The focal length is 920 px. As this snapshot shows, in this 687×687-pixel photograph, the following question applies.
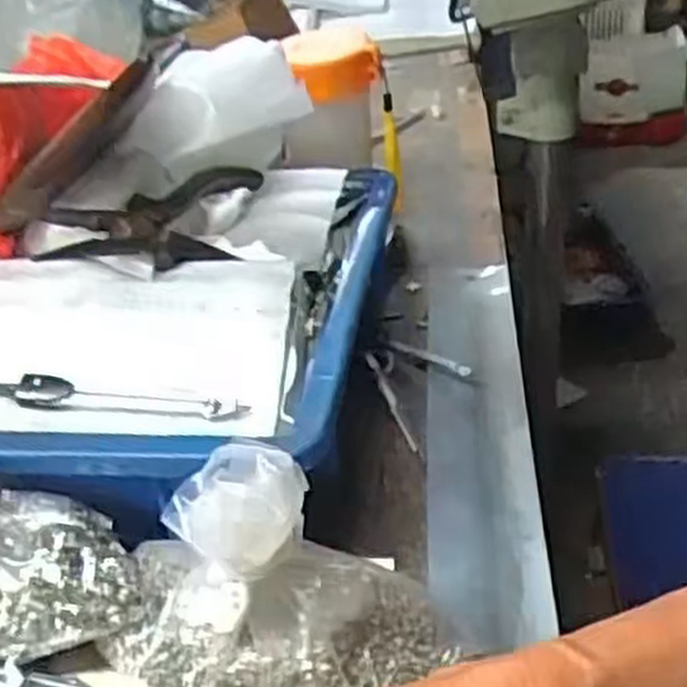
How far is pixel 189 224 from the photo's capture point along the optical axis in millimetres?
505

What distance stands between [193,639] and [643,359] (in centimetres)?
137.3

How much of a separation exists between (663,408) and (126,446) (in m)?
1.29

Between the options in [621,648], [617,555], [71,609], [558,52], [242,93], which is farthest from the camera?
[617,555]

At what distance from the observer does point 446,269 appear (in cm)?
63.6

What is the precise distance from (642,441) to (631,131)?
127.5 cm

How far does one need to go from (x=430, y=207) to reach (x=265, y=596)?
43.0 cm

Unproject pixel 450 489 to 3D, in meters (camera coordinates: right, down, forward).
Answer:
(0.052, 0.071, 0.451)

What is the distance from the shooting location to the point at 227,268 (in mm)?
452

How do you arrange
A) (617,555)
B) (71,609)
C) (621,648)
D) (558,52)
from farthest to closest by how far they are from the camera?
(617,555) > (558,52) > (71,609) > (621,648)

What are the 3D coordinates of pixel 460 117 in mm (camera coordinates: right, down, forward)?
(118, -227, 917)

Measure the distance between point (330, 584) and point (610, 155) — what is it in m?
2.31

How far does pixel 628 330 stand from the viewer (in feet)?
5.40

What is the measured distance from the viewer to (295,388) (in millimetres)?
415

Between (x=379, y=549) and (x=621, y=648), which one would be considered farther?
(x=379, y=549)

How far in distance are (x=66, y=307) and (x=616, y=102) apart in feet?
7.34

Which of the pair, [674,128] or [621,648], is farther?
[674,128]

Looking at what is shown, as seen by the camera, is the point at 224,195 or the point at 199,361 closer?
the point at 199,361

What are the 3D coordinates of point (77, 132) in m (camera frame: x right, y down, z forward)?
(-0.129, -0.103, 0.451)

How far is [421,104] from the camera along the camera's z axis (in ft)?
3.09

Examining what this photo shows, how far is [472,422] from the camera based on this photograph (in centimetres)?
48.9

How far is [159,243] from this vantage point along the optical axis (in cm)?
45.6

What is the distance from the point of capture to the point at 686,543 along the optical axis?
111.0cm
